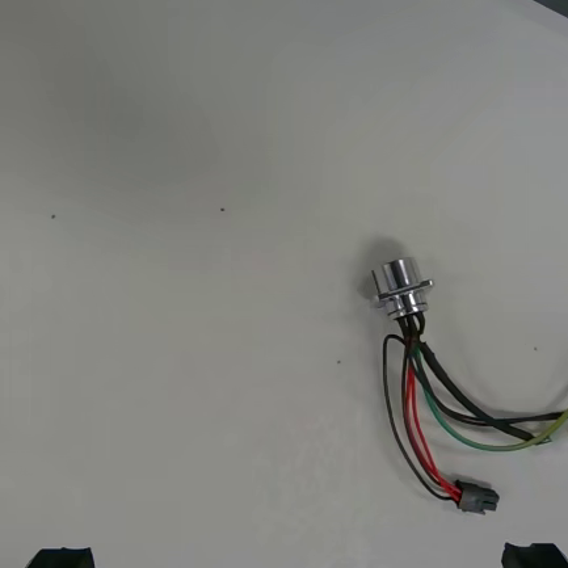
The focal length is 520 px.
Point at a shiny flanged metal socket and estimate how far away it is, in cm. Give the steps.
Position in the image: (400, 287)
Edges: (376, 295), (430, 279)
Span in the image = sqrt((430 - 376)^2 + (295 - 279)^2) = 56 px
Physical span ≈ 3.2 cm
Distance from the camera = focal length * physical span / span in the image = 520 * 3.2 / 56 = 29.7 cm
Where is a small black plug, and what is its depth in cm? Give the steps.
Position in the image: (472, 497)
Edges: (472, 511), (478, 486)
Span in the image = sqrt((478 - 472)^2 + (511 - 486)^2) = 26 px
Physical span ≈ 1.6 cm
Distance from the camera = focal length * physical span / span in the image = 520 * 1.6 / 26 = 32.0 cm
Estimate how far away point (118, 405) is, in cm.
29.6
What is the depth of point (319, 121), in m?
0.286
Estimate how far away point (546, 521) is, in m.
0.328
